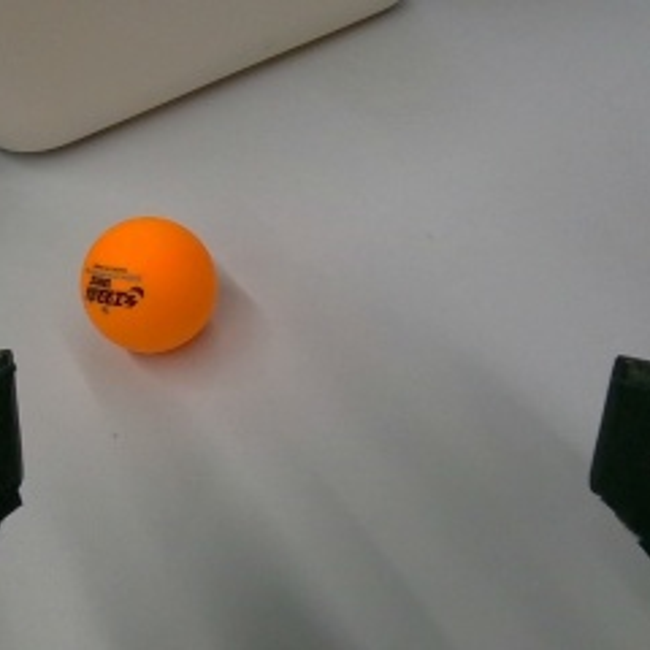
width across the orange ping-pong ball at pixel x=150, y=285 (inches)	1.5
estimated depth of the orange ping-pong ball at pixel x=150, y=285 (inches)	6.2
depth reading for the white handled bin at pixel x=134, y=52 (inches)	9.3
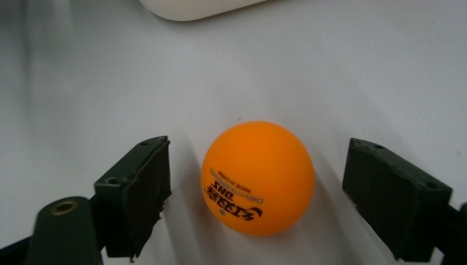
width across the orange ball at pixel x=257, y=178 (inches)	1.5
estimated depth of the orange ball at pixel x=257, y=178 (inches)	2.8
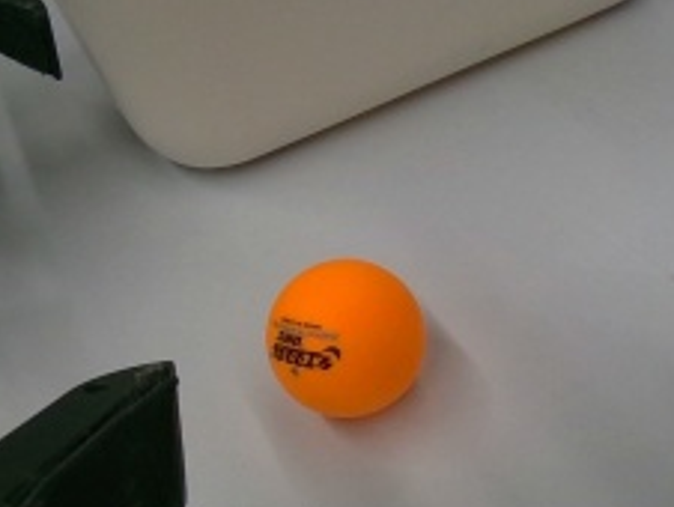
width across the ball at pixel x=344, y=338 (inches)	1.5
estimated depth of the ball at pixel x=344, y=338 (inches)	5.8
